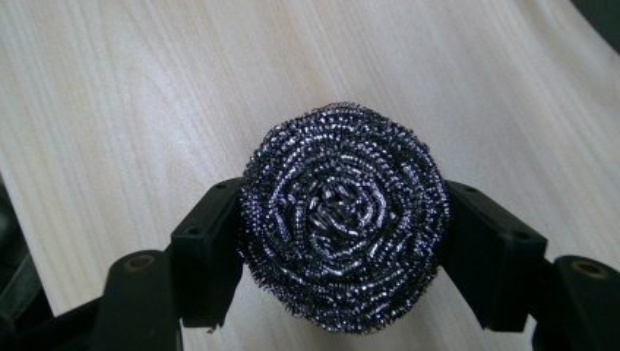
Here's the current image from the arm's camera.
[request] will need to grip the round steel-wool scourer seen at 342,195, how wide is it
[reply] The true width of the round steel-wool scourer seen at 342,195 is 5.5 centimetres.
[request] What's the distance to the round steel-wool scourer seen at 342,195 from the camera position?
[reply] The camera sees the round steel-wool scourer seen at 342,195 at a depth of 7.8 centimetres.
